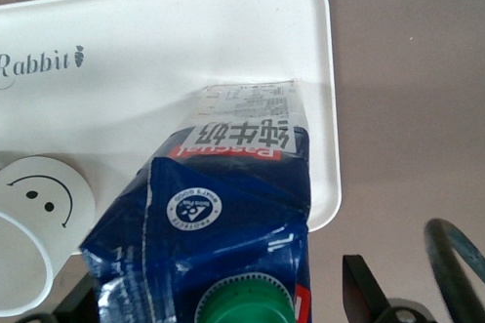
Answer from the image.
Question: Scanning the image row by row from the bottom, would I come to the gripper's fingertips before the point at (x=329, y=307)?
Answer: No.

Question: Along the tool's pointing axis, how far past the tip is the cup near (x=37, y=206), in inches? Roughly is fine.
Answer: It's 4 inches.

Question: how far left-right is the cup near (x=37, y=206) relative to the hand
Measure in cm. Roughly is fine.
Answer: Maybe 14 centimetres left.

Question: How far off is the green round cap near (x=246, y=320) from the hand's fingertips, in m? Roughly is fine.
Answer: About 0.07 metres.

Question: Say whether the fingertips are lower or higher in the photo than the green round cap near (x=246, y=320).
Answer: The fingertips are higher in the photo.

